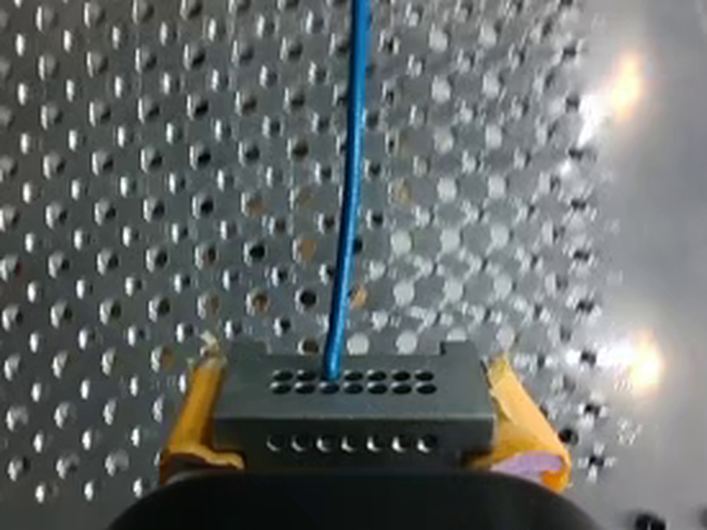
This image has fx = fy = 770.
How far from the camera would you say the spot at (x=579, y=402) is? Reply in plain English.

The z-distance from the camera to the spot at (x=579, y=402) is 30.7 cm.

How far from the camera would you say the spot at (x=422, y=263) is? Reply in plain English.

The z-distance from the camera to the spot at (x=422, y=263) is 31.2 cm.

How far from the camera would you say the spot at (x=302, y=266) is? Reply in plain English.

The z-distance from the camera to the spot at (x=302, y=266) is 31.2 cm.

How far from the camera would you say the spot at (x=392, y=127) is? Reply in plain English.

The z-distance from the camera to the spot at (x=392, y=127) is 31.4 cm.

How far from the camera would you say the spot at (x=438, y=47) is? Reply in plain English.

The z-distance from the camera to the spot at (x=438, y=47) is 31.7 cm.

